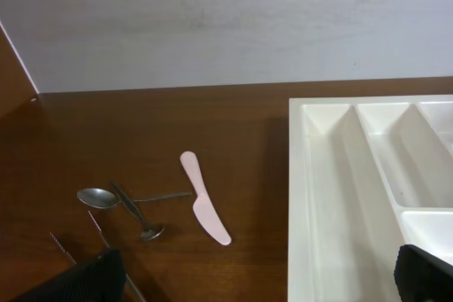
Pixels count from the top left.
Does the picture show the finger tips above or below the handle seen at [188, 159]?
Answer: below
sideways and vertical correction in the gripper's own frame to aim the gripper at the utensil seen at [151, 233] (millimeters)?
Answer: 116 mm left / 129 mm down
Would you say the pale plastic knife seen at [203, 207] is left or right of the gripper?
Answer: left
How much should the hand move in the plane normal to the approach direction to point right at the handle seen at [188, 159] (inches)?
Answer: 4 in left / 4 in down
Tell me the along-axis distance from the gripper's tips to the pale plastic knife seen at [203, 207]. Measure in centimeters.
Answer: 20 cm
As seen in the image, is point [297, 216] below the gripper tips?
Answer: no
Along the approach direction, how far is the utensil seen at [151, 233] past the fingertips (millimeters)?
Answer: 165 mm
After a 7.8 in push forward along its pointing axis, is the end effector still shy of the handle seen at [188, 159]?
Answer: yes
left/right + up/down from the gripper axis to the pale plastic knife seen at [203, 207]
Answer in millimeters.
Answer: 68 mm left / 120 mm down
